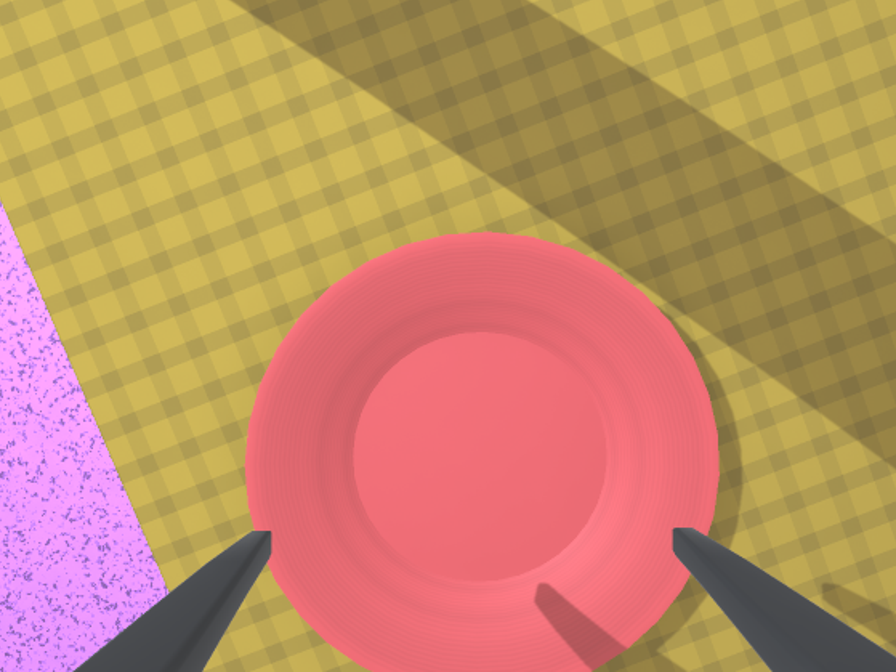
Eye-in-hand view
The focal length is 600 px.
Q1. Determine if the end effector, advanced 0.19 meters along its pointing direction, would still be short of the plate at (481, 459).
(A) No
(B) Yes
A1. A

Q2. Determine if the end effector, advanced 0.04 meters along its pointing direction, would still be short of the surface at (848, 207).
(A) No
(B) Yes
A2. B

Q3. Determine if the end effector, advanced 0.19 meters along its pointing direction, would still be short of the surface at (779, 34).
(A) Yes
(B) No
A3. B

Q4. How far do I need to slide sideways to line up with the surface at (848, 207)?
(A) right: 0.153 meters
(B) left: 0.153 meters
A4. A

